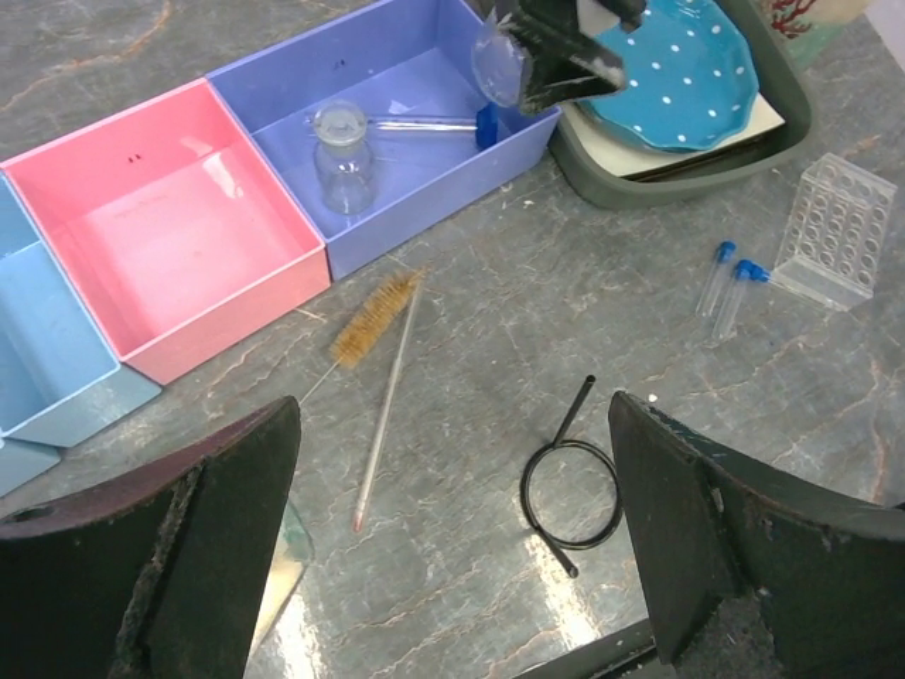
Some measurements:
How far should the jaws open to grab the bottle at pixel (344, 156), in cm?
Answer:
In reality, the bottle at pixel (344, 156) is 4.3 cm wide.
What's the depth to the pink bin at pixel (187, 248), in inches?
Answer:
Seen from the camera, the pink bin at pixel (187, 248) lies at a depth of 17.4 in.
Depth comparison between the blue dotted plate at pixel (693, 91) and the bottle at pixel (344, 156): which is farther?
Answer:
Of the pair the blue dotted plate at pixel (693, 91) and the bottle at pixel (344, 156), the one farther out is the blue dotted plate.
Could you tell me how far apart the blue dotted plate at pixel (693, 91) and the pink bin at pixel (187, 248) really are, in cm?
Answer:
A straight line from the blue dotted plate at pixel (693, 91) to the pink bin at pixel (187, 248) would be 46.7 cm long.
